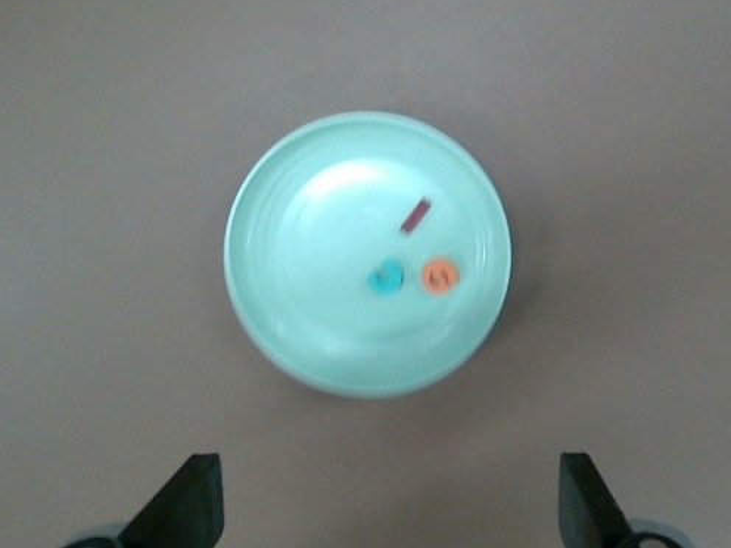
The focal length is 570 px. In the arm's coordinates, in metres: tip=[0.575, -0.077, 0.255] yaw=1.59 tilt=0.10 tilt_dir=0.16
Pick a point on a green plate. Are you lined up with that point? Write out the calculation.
Green plate: at (299, 315)
Spot straight below the gripper: (409, 269)
Gap right in the image: about -0.082 m
Gap up in the image: about -0.032 m
Image right, in the arm's axes = (cos(yaw), sin(yaw)) = (cos(1.59), sin(1.59)) = (-0.019, 1.000)
Image up, in the arm's axes = (-sin(yaw), cos(yaw)) = (-1.000, -0.019)
Move = gap right * image right + gap up * image up = -0.082 * (-0.019, 1.000) + (-0.032) * (-1.000, -0.019) = (0.034, -0.081) m
New position = tip + move = (0.575, -0.077) + (0.034, -0.081) = (0.609, -0.158) m
Distance to move = sqrt(0.034^2 + (-0.081)^2) = 0.088 m
Lined up (within 0.02 m)? 0.088 >= 0.02, so no
